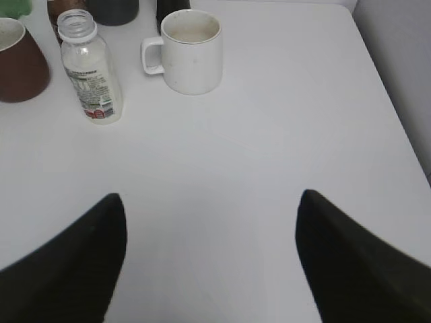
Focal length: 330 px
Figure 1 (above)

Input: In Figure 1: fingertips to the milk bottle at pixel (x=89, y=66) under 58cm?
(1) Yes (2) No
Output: (1)
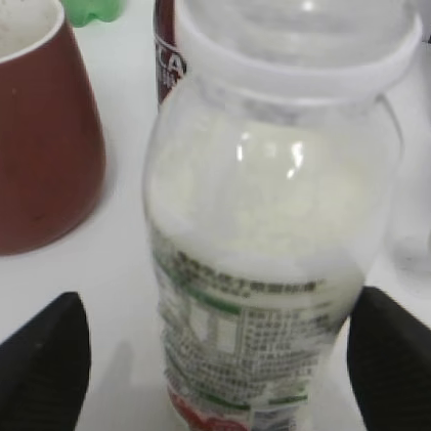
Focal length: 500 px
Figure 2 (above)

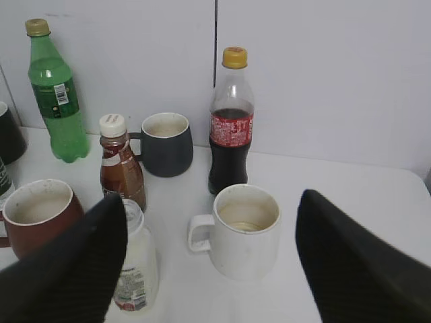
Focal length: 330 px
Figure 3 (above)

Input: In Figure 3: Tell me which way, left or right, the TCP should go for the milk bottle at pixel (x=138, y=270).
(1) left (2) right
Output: (1)
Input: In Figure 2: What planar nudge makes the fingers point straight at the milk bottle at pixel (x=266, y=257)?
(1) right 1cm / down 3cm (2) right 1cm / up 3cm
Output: (2)
